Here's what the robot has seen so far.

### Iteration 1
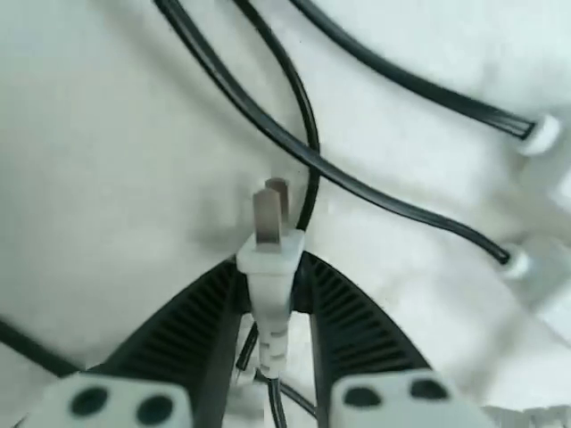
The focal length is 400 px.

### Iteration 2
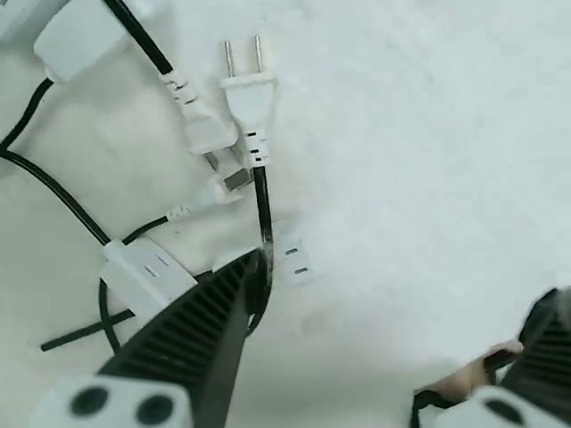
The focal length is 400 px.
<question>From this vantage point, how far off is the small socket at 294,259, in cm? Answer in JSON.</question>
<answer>{"result_cm": 21.8}</answer>
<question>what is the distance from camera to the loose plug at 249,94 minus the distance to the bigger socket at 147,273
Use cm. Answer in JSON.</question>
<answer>{"result_cm": -4.6}</answer>
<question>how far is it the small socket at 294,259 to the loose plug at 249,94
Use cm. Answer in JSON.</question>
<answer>{"result_cm": 8.9}</answer>
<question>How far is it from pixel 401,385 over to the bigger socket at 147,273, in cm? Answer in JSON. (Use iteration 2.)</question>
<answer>{"result_cm": 16.9}</answer>
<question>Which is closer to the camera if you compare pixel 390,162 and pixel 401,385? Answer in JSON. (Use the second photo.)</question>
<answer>{"result": "pixel 390,162"}</answer>
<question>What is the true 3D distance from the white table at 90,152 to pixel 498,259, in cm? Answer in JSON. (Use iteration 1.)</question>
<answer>{"result_cm": 13.8}</answer>
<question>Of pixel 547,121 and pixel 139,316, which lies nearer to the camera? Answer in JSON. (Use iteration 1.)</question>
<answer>{"result": "pixel 547,121"}</answer>
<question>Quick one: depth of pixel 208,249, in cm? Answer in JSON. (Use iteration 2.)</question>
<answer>{"result_cm": 22.0}</answer>
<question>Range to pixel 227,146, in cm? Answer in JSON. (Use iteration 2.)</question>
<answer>{"result_cm": 19.2}</answer>
